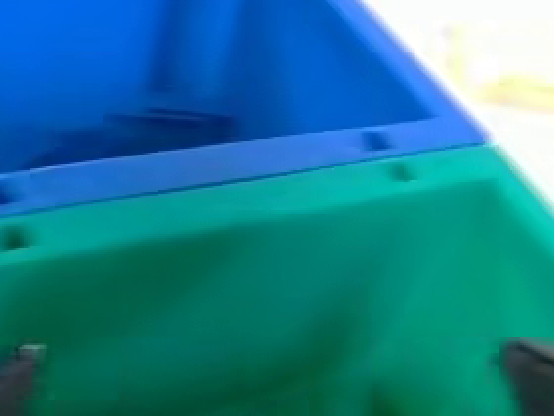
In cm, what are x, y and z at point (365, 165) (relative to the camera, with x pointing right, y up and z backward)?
(1.9, 0.9, -17.2)

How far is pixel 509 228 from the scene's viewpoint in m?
0.182

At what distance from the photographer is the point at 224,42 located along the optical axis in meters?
0.260

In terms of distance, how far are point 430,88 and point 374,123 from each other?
0.017 metres

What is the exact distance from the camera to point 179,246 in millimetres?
142

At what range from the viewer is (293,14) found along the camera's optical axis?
0.777ft

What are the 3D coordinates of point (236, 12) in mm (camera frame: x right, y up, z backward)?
(-13, 61, -256)

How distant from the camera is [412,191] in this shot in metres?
0.170

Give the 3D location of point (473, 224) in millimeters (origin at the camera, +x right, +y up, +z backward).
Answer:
(46, -4, -188)

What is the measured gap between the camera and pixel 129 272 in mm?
140

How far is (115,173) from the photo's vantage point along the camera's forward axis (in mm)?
145

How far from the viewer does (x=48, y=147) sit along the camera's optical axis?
9.82 inches

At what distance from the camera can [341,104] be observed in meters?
0.223
